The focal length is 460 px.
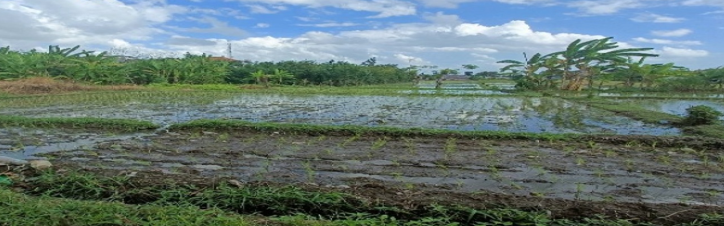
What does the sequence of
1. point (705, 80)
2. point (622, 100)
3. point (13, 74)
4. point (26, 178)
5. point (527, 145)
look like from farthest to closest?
point (705, 80) → point (13, 74) → point (622, 100) → point (527, 145) → point (26, 178)

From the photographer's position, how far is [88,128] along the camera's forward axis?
9.06m

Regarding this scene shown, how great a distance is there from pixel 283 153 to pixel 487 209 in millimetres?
3687

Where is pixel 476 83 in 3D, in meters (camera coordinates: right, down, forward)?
(10.66, -2.84, 46.31)

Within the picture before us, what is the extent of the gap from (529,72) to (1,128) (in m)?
30.3

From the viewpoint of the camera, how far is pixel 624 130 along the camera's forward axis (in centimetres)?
1081

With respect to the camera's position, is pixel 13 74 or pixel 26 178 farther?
pixel 13 74

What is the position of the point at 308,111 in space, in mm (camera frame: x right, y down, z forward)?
(-1682, -52, 14041)

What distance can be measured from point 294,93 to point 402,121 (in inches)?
504

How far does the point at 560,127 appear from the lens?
11322 mm

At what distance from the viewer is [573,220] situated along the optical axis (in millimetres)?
3915

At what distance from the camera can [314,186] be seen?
456cm

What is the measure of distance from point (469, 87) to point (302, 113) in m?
23.0

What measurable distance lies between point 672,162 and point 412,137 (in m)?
3.69

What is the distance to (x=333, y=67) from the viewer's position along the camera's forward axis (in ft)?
130

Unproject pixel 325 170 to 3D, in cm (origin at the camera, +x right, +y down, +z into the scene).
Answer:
(-49, 73, 587)

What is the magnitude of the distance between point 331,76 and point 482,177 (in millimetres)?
32853

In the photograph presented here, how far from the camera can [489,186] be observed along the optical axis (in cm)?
528

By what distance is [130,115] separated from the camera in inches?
482

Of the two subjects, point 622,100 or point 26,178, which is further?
point 622,100

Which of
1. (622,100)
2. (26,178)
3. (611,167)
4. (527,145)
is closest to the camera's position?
(26,178)

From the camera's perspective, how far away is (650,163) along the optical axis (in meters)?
6.88
